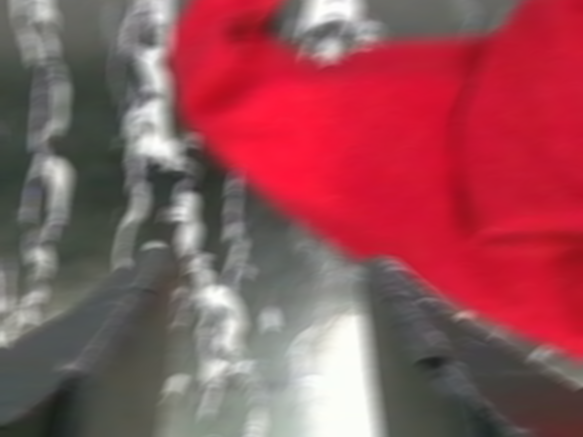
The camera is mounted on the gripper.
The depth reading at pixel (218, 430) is 40.5 centimetres.
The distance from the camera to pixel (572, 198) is 37.4 centimetres.
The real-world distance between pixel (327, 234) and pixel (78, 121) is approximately 14.6 centimetres.
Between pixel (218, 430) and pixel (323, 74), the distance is 19.0 centimetres.
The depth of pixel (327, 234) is 40.6 centimetres.
